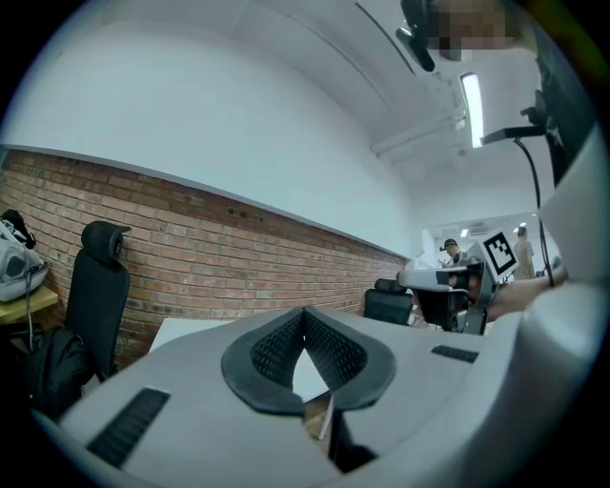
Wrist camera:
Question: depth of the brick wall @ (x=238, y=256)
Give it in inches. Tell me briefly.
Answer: Roughly 31.0 inches from the viewpoint.

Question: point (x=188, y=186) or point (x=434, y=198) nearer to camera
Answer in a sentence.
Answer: That's point (x=188, y=186).

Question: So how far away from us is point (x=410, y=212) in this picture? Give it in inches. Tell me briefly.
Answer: Close to 112.2 inches.

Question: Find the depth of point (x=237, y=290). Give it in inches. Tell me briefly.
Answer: 30.2 inches, roughly.

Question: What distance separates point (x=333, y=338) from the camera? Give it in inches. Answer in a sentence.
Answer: It's 2.8 inches away.

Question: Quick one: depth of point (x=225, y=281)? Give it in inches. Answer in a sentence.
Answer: I'd estimate 28.8 inches.

